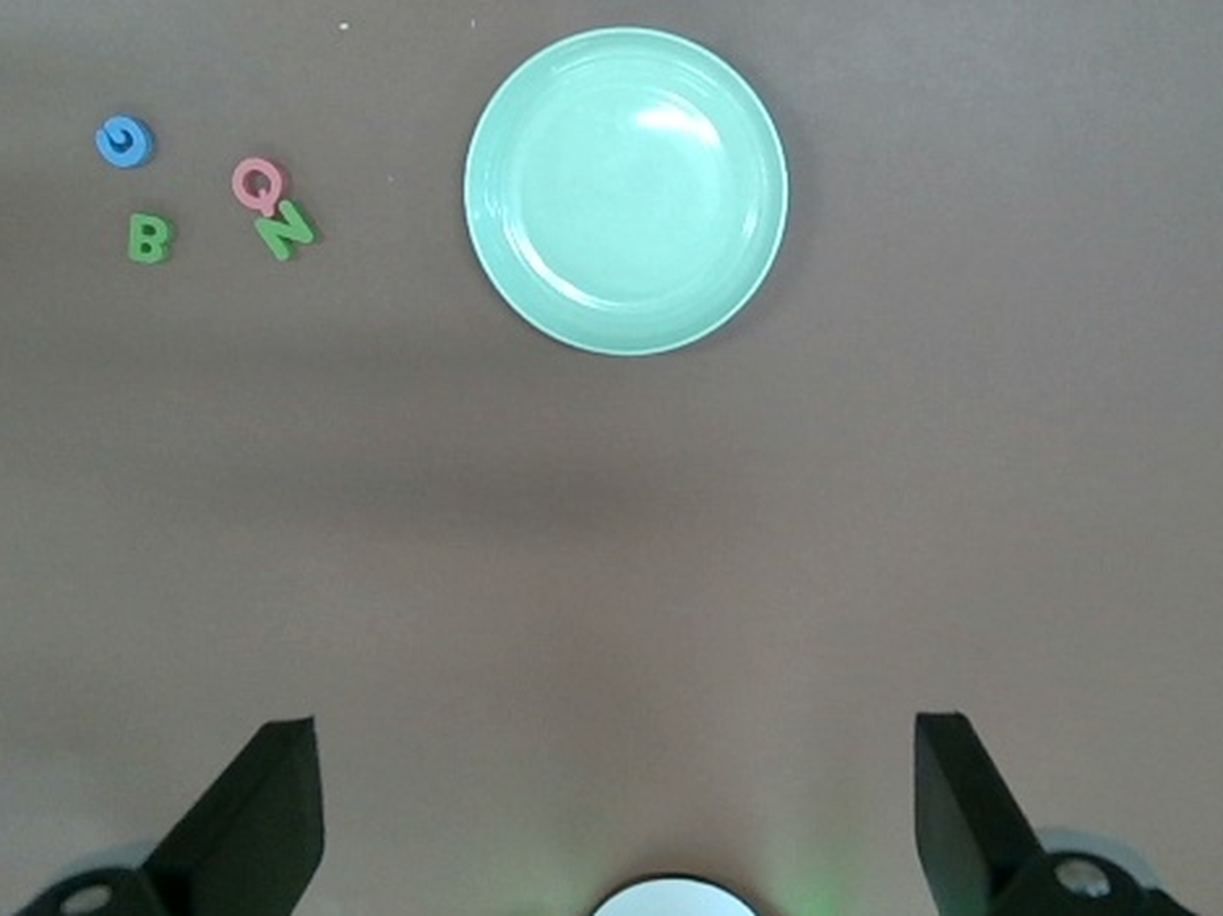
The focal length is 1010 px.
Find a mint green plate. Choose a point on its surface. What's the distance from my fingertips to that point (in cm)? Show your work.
Where the fingertips would meet: pixel (617, 734), depth: about 16.4 cm
Mint green plate: pixel (621, 178), depth: about 63.5 cm
Forward = object depth - fingertip depth = 63.5 - 16.4 = 47.1 cm
Right of the fingertips: about -2.8 cm
Down from the fingertips: about -17.8 cm
Distance = sqrt(forward^2 + right^2 + down^2) = sqrt(47.1^2 + (-2.8)^2 + (-17.8)^2) = 50.4 cm
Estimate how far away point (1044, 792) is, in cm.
70.6
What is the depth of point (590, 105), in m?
0.63
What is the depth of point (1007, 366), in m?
0.65
